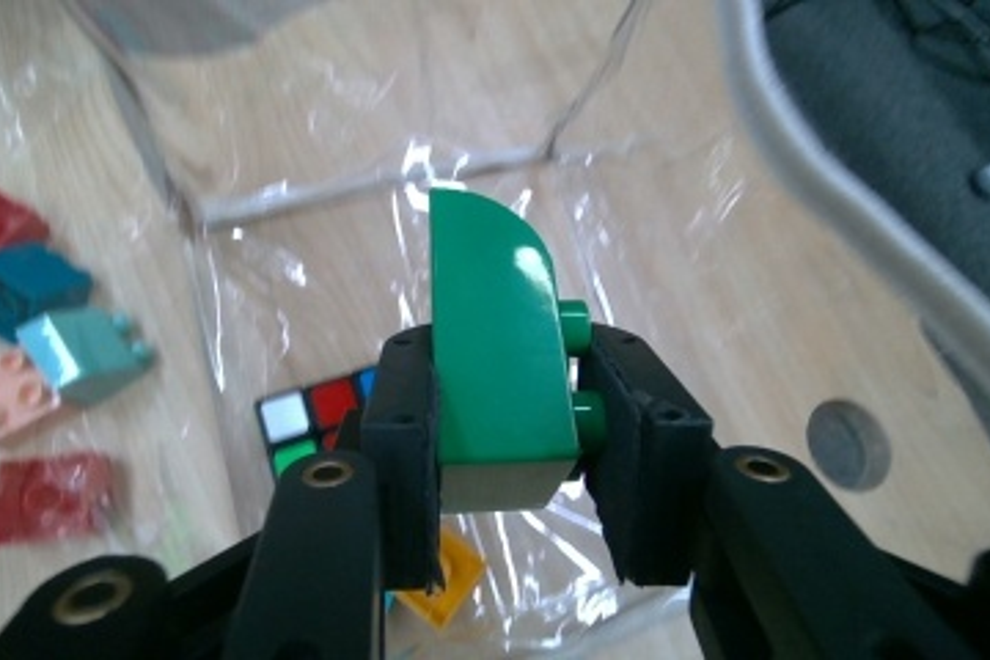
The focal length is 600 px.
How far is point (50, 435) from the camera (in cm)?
25.1
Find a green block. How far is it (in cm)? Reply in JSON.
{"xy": [507, 444], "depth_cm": 8.4}
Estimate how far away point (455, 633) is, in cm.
25.5
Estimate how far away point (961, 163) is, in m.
1.287
